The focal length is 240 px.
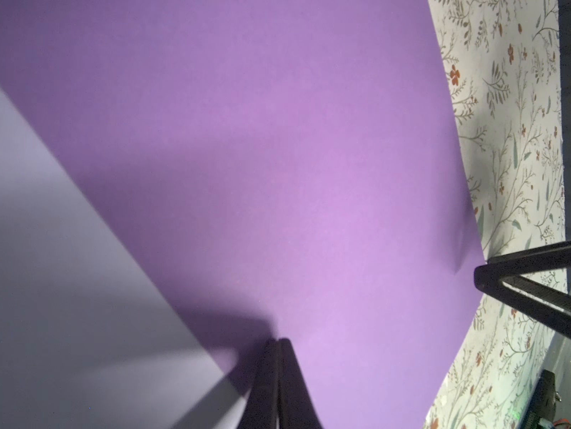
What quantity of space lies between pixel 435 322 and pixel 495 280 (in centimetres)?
5.3

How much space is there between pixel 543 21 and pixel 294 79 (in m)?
0.409

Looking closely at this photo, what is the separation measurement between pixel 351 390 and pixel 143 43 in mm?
155

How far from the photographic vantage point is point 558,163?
0.365 m

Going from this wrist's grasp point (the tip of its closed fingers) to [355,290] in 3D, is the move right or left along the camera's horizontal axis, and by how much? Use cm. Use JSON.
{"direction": "right", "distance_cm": 3.7}

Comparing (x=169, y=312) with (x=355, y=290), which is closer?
(x=169, y=312)

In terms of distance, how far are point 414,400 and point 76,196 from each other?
206mm

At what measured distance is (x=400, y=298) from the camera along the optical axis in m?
0.140

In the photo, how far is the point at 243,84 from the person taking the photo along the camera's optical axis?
78mm

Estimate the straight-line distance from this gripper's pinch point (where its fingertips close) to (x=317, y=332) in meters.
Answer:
0.021

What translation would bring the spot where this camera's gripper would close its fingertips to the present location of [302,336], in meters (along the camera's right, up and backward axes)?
(0.011, 0.002, -0.007)

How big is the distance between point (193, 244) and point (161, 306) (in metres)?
0.020

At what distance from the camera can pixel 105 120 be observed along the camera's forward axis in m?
0.059

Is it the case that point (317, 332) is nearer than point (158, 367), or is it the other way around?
point (158, 367)

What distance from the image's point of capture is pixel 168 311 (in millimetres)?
73

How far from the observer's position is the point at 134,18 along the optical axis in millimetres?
61

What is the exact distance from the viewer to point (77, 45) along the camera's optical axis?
5.5cm

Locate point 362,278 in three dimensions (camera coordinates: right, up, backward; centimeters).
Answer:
(3.7, -2.9, -11.9)

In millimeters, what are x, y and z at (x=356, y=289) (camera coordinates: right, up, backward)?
(34, -34, -117)

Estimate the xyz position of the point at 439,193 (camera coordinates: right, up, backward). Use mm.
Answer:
(102, 13, -164)

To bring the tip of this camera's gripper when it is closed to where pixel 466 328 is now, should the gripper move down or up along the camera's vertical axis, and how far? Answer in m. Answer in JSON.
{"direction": "down", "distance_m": 0.038}

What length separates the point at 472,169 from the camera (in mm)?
202

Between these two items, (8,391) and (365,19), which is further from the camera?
(365,19)

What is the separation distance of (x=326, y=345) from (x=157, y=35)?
0.403 feet

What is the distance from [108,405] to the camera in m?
0.066
